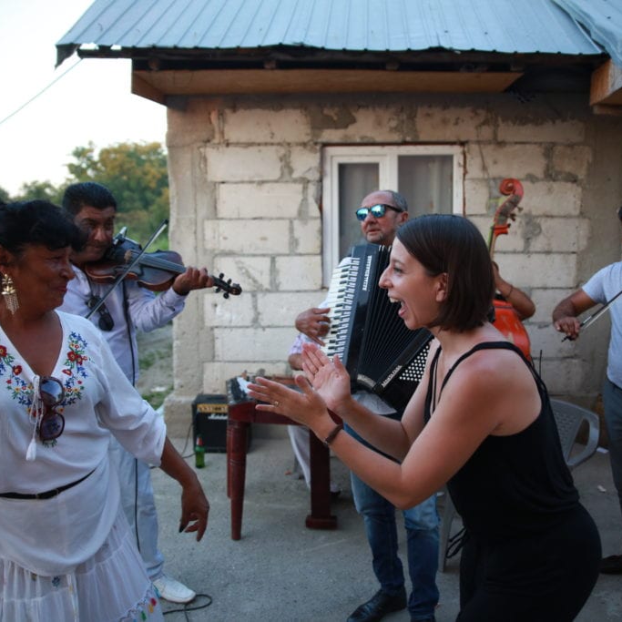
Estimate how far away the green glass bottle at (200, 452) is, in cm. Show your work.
Edge pixels: (198, 435), (200, 468)
Physical span ≈ 26.5 cm
Apparent span = √((200 - 198)² + (468 - 435)²) = 33 px
Focal length ≈ 610 px
Distance = focal length · physical span / apparent span = 610 · 26.5 / 33 = 489.8 cm
